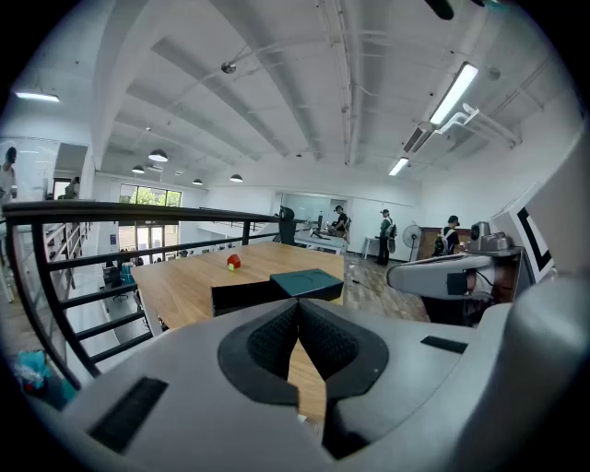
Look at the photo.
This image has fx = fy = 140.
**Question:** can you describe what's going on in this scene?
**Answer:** a gripper with dark textured fingers is reaching toward a wooden table next to a black railing, in a big white room with a high ceiling. a small red item and a dark box with a teal top are on the table. a few people in dark clothes and caps are in the background, along with some robotic equipment and a fan.

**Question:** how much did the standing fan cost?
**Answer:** i can't tell what the fan cost from a photo.

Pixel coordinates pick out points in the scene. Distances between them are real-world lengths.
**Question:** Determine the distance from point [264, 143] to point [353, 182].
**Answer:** Approx. 3.78 m.

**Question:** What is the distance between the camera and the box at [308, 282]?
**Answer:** Approx. 0.47 m.

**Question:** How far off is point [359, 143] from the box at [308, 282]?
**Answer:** Approx. 4.84 m.

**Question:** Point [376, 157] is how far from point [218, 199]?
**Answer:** Approx. 7.34 m.

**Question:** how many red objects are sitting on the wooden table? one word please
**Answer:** one

